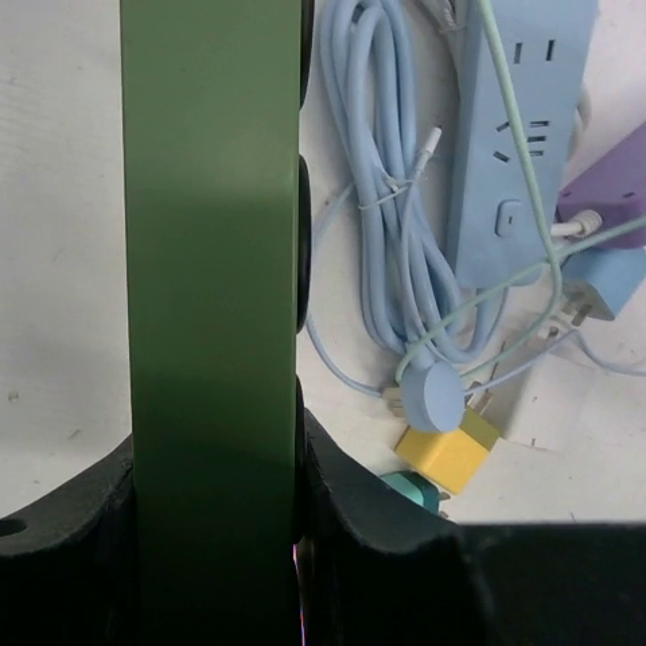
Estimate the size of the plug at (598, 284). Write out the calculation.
True span ≈ 4.7 cm
Endpoints: (563, 289), (644, 279)
Span in pixels = √((644 − 563)² + (289 − 279)²) = 82 px
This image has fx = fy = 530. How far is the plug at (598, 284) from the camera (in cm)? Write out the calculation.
Depth = focal length × true span ÷ span in pixels = 530 × 4.7 ÷ 82 = 30.4 cm
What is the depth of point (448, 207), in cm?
27.3
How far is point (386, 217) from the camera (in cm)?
23.9
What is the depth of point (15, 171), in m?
0.199
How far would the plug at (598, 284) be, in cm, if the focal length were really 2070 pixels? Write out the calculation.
Depth = focal length × true span ÷ span in pixels = 2070 × 4.7 ÷ 82 = 118.6 cm
